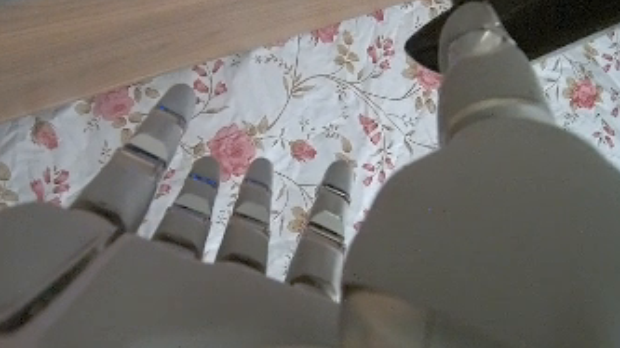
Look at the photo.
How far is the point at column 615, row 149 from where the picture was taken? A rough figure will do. 85 cm
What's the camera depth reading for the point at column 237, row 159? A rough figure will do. 67 cm
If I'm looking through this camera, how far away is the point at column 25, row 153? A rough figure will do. 59 cm
